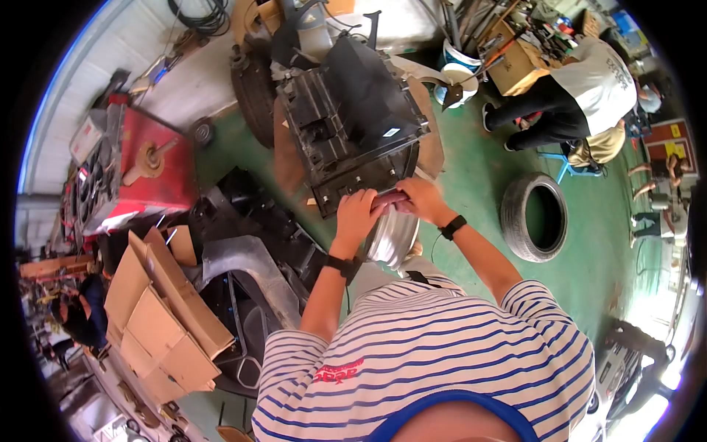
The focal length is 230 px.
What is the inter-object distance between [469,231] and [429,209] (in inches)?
3.81

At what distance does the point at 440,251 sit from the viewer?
149.3 cm

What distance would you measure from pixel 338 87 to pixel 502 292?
1.937 ft

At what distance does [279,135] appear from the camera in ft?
2.15

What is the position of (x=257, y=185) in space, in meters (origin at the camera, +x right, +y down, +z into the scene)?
(-0.634, -0.315, 1.270)

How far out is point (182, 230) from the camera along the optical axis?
1.09 metres

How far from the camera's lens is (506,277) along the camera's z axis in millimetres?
350

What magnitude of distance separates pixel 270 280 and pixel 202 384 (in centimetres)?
77.3

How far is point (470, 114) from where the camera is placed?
138.0 cm

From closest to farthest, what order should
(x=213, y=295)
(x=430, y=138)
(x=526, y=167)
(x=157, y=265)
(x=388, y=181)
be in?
(x=388, y=181), (x=430, y=138), (x=157, y=265), (x=213, y=295), (x=526, y=167)

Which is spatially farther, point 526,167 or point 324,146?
point 526,167

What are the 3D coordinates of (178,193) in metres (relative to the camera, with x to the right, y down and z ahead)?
(-1.154, -0.273, 1.069)

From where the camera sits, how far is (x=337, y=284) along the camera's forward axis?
0.44 m

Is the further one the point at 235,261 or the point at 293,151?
the point at 235,261

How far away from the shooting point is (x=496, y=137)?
134.8 centimetres

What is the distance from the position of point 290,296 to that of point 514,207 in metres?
1.45

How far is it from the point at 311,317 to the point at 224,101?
1.64 meters

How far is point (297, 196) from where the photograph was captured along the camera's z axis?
1332 millimetres

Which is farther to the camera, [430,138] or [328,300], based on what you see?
[430,138]

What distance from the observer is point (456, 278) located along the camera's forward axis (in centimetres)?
141.4

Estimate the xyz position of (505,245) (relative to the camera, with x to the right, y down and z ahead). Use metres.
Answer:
(0.980, 0.060, 1.315)

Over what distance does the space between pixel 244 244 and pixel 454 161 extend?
1.41 meters

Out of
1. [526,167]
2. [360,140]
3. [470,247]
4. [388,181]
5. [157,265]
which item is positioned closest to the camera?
[470,247]
